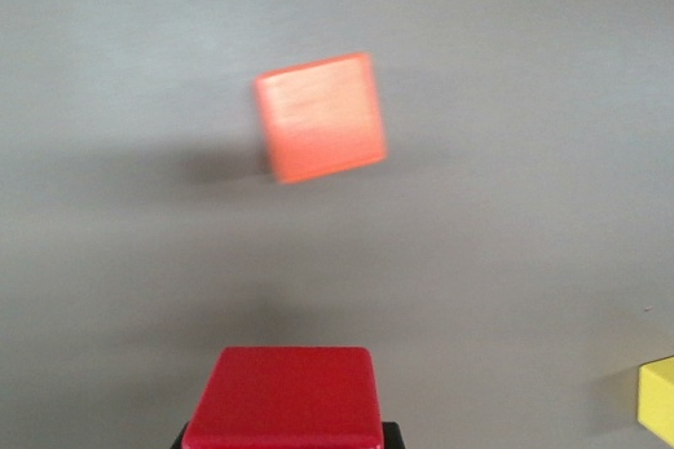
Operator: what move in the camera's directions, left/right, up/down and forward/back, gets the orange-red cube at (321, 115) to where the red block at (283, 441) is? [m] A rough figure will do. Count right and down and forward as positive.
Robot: (-0.01, 0.11, -0.11)
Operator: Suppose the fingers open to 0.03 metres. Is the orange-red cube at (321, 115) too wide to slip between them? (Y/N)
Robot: Y.
